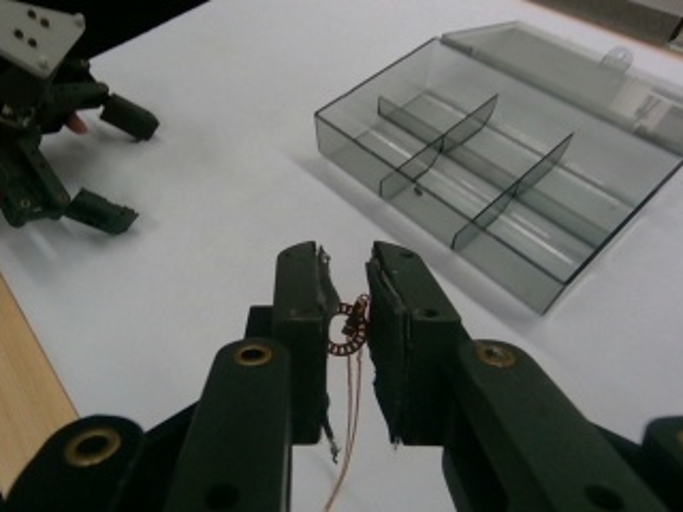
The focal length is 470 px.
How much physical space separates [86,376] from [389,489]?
17.6 cm

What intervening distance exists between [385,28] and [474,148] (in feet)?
0.590

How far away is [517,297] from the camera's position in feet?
0.904

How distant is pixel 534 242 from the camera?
11.57 inches

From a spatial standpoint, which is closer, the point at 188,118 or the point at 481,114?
the point at 481,114

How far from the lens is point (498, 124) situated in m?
0.352

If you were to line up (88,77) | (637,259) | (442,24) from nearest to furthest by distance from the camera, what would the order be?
(637,259), (88,77), (442,24)

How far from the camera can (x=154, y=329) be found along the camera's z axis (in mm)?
269

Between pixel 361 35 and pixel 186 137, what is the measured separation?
197 mm

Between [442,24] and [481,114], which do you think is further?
[442,24]

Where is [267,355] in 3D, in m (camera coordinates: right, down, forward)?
(-0.011, 0.015, 0.070)

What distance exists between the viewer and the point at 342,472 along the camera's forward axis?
0.736 feet

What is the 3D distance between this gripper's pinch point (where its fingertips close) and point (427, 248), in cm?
19.3

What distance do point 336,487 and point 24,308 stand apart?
22.0 centimetres

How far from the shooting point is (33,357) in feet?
0.895

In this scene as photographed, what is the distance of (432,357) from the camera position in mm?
78

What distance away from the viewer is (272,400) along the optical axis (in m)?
0.061

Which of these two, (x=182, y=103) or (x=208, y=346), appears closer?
(x=208, y=346)

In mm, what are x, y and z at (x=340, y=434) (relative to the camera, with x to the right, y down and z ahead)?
(-1, 90, 236)

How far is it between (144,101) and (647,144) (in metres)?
0.376

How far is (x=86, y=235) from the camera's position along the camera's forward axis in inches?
12.17

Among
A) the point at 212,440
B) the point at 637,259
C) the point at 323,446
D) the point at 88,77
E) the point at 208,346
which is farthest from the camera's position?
the point at 88,77

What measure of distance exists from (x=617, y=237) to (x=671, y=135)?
0.356 feet

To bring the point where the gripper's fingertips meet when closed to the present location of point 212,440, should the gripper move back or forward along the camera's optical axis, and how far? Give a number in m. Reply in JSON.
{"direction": "back", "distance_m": 0.060}

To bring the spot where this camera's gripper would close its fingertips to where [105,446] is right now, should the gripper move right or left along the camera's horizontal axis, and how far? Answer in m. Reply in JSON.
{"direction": "left", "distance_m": 0.029}

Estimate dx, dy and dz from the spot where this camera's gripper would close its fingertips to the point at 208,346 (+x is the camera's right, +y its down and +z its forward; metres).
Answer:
(-0.077, 0.046, 0.150)

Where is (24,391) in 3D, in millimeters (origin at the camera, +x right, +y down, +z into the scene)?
(-189, 81, 261)
